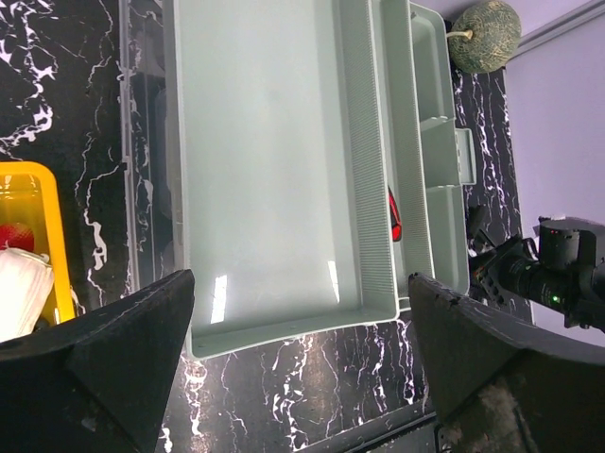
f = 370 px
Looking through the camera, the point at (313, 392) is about 52.1 centimeters away.
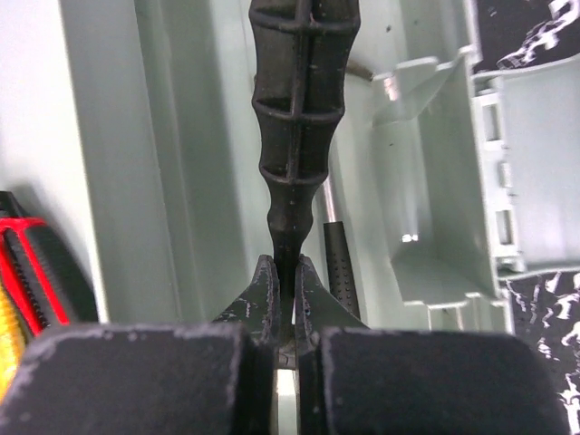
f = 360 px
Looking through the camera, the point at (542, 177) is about 14.9 centimeters away.
